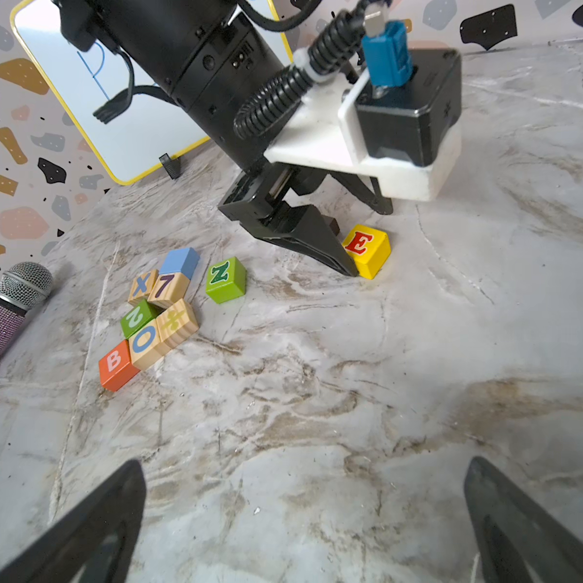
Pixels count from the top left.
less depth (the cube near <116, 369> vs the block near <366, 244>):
block
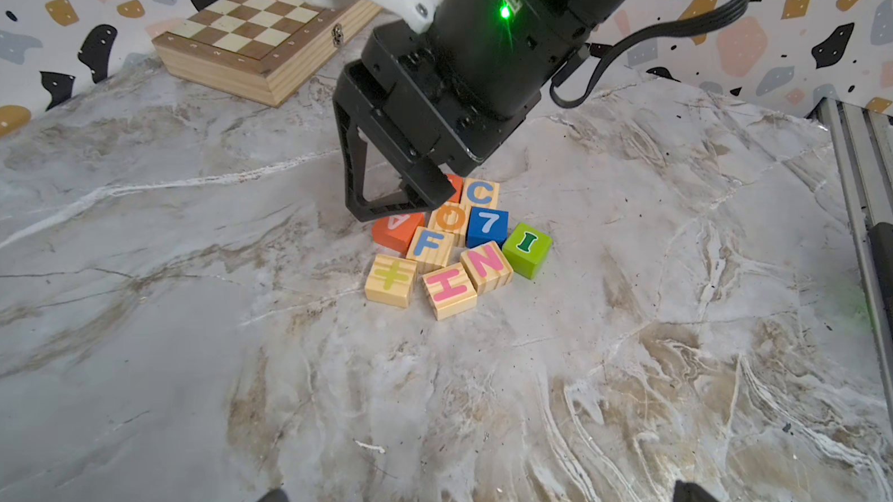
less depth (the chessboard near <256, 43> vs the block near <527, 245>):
block
